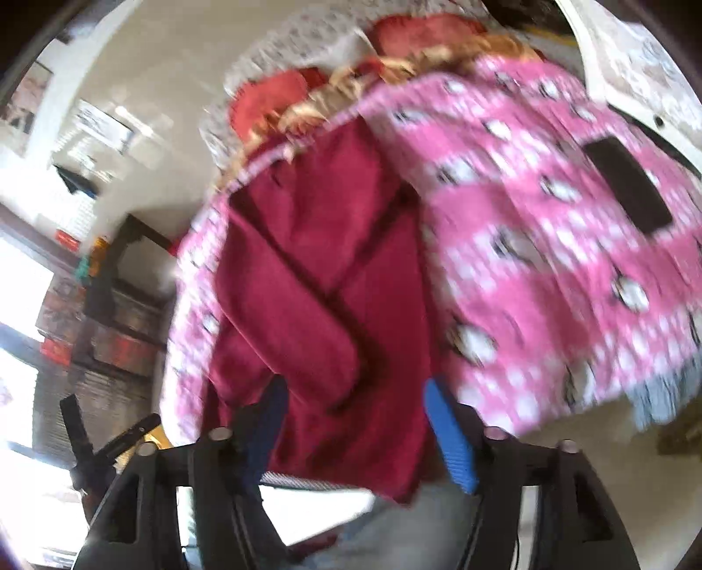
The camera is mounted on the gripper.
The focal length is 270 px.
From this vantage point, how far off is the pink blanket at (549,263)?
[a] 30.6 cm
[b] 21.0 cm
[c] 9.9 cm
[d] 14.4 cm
[b]
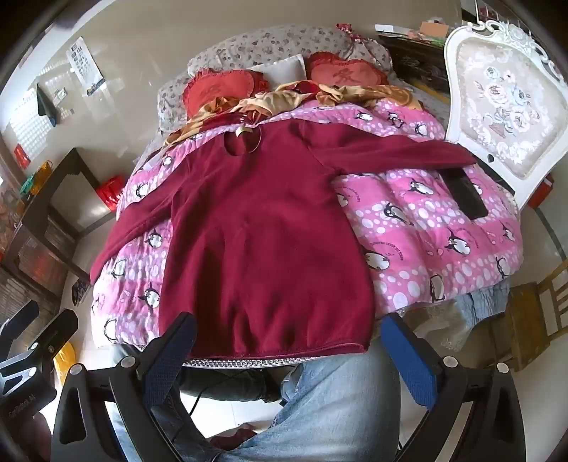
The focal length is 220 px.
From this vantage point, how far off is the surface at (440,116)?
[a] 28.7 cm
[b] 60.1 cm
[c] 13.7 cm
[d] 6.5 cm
[b]
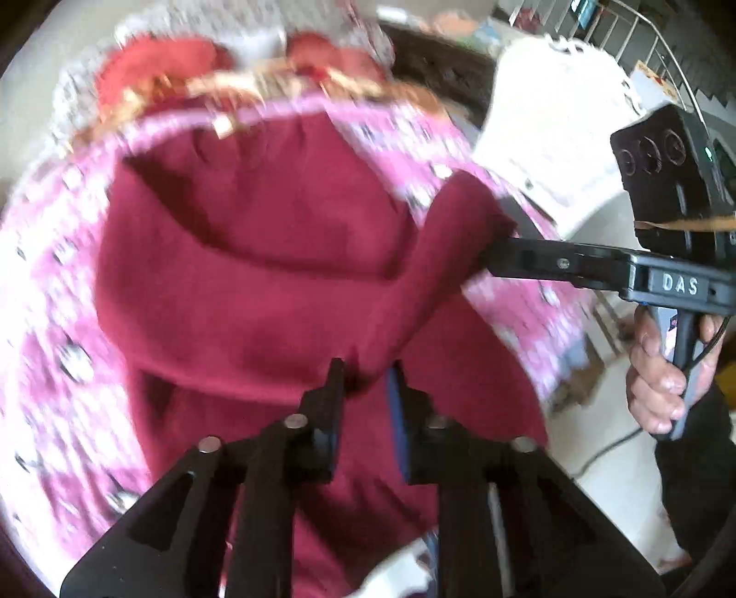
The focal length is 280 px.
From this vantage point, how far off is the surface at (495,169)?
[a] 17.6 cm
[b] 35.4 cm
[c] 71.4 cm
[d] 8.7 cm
[c]
